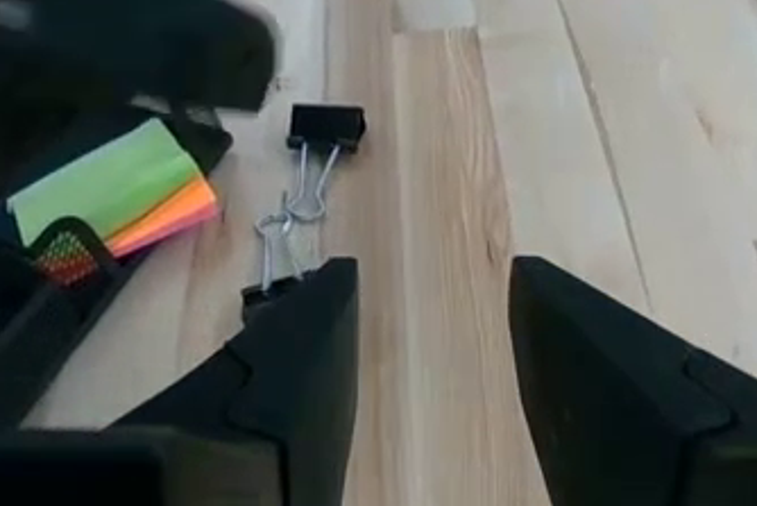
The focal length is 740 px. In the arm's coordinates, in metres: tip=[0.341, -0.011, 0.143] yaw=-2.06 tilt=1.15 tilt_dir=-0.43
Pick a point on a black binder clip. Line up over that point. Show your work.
Black binder clip: at (309, 182)
Spot straight below the gripper: below the image
Error right in the image ≈ -0.057 m
Error up in the image ≈ 0.162 m
Image right, in the arm's axes = (cos(yaw), sin(yaw)) = (cos(-2.06), sin(-2.06)) = (-0.470, -0.883)
Image up, in the arm's axes = (-sin(yaw), cos(yaw)) = (0.883, -0.470)
Move = error right * image right + error up * image up = -0.057 * (-0.470, -0.883) + 0.162 * (0.883, -0.470) = (0.170, -0.026) m
Goal = tip + move = (0.341, -0.011) + (0.170, -0.026) = (0.511, -0.037) m
Distance to move = sqrt(0.170^2 + (-0.026)^2) = 0.172 m
Lined up already (within 0.02 m)? 0.172 >= 0.02, so no
